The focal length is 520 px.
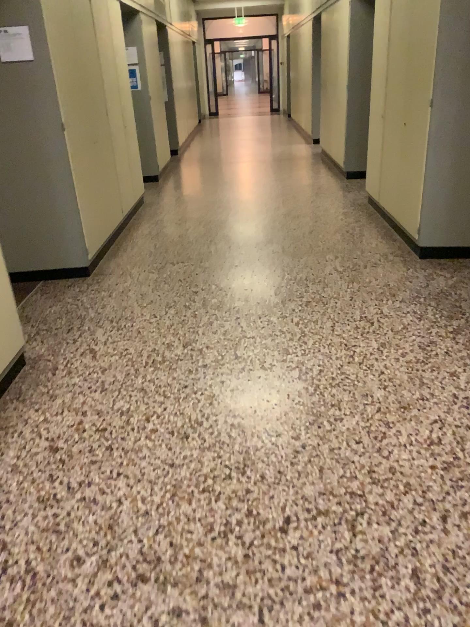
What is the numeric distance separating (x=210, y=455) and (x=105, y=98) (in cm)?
384

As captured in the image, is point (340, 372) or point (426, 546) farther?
point (340, 372)

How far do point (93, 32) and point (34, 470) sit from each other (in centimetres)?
375

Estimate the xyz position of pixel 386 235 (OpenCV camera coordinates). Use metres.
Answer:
(1.38, -0.64, 4.66)

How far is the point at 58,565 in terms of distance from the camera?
67.8 inches

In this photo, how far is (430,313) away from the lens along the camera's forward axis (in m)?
3.24

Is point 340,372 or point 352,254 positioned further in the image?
point 352,254

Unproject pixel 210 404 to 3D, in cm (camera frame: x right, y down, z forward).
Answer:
(-11, 47, 252)

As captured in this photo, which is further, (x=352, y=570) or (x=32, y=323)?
(x=32, y=323)

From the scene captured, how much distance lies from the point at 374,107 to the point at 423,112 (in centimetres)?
119

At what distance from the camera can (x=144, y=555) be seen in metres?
1.74

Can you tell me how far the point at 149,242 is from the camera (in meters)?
4.87

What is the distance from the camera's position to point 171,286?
12.8 feet

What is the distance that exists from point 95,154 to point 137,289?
1.38 meters

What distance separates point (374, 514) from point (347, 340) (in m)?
1.29

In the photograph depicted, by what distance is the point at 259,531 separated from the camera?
180cm

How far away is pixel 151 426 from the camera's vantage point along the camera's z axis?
239 centimetres

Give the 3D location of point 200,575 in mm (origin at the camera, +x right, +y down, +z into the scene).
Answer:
(-107, 864, 1663)

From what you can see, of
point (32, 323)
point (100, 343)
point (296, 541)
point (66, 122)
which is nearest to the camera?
point (296, 541)

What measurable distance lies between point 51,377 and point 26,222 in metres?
1.60

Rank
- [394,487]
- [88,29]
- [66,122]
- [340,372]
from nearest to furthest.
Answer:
[394,487]
[340,372]
[66,122]
[88,29]

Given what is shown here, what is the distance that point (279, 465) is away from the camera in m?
2.10

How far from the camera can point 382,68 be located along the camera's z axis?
4.60 metres
